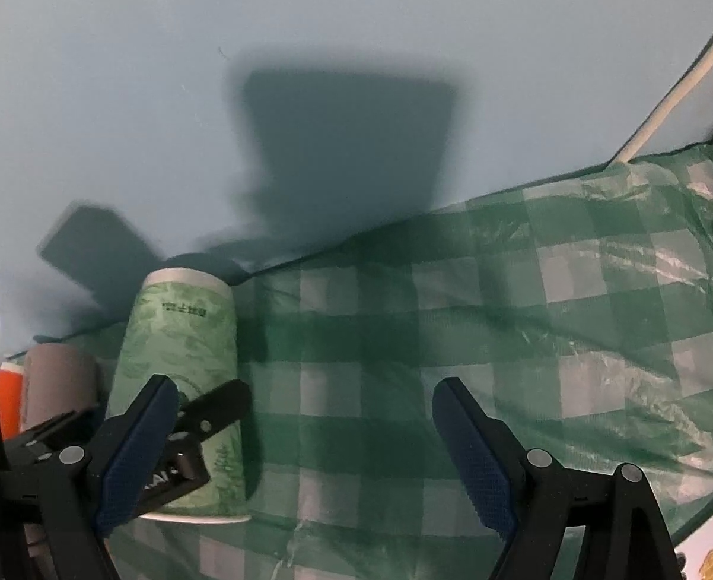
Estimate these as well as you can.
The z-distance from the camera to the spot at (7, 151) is 0.099 meters.
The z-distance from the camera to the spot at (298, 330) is 0.210 meters.
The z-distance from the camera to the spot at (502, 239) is 0.185 meters.
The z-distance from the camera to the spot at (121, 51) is 0.085 meters.
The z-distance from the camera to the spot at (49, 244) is 0.169 meters.
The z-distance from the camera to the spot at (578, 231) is 0.170 meters.
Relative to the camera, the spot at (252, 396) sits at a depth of 0.206 meters.
